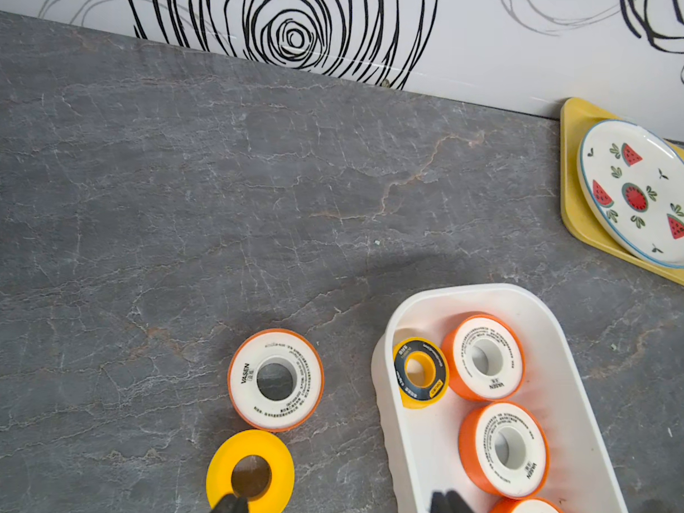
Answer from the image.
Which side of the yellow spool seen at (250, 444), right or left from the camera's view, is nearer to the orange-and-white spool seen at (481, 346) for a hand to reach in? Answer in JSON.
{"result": "right"}
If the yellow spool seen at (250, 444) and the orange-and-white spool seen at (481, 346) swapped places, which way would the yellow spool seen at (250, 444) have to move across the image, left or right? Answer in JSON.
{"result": "right"}
